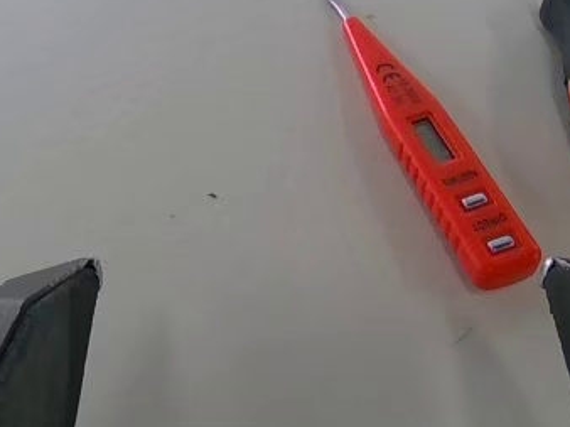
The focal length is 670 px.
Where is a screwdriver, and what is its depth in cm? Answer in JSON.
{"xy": [496, 250], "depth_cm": 15.1}
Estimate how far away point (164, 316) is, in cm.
14.9
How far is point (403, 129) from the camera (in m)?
0.167
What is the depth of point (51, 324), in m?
0.083
